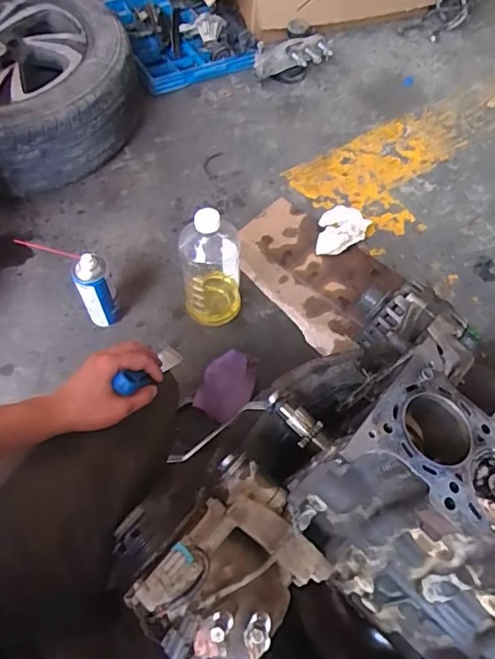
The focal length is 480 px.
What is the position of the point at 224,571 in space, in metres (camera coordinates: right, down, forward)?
(-0.025, 0.255, 0.519)

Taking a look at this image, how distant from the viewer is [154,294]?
39.01 inches

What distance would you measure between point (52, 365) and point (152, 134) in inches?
26.33

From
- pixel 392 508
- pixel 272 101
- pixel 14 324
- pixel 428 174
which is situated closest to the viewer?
pixel 392 508

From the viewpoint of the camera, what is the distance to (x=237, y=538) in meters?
0.555

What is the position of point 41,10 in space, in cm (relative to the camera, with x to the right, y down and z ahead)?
(-52.5, -81.5, 117.5)

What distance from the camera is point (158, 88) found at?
53.46 inches

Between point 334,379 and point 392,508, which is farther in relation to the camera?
point 334,379

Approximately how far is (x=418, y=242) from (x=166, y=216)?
1.952ft

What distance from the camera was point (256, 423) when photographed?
0.753 metres

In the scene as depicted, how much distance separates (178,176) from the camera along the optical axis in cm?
119.0

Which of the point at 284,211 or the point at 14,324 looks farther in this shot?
the point at 284,211

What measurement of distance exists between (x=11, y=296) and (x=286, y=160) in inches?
29.81

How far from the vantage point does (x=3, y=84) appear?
1036mm

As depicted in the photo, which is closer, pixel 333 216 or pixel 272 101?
pixel 333 216

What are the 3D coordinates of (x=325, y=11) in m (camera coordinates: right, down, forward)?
(0.223, -0.917, 1.353)

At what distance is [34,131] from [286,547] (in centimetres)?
90.7

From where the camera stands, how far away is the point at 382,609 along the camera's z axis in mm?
598

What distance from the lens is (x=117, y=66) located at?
1082 mm

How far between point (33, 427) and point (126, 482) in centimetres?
13.5

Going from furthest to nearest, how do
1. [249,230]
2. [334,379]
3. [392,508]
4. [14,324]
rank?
[249,230], [14,324], [334,379], [392,508]

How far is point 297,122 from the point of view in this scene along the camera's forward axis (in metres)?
1.310

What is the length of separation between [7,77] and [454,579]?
48.53 inches
